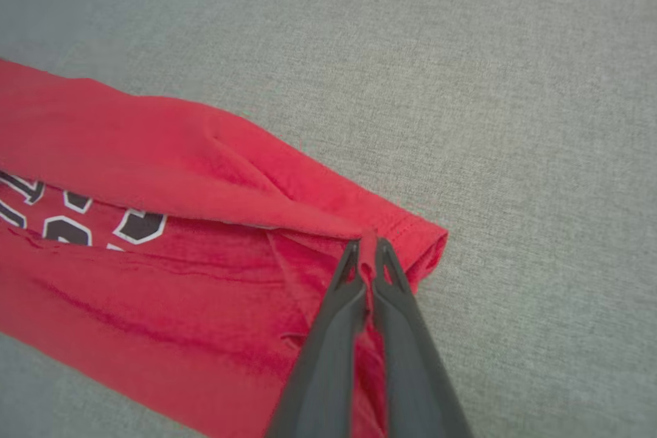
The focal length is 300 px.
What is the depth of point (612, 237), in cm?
13.6
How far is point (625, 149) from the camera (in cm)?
15.0
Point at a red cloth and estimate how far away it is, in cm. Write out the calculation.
Location: (176, 315)
Opposite edges: (87, 375), (224, 112)
Span in the image = √((224 - 87)² + (375 - 112)²) = 297 px
Actual span ≈ 15.1 cm
Depth = focal length · actual span / span in the image = 300 · 15.1 / 297 = 15.3 cm
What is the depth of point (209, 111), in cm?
16.0
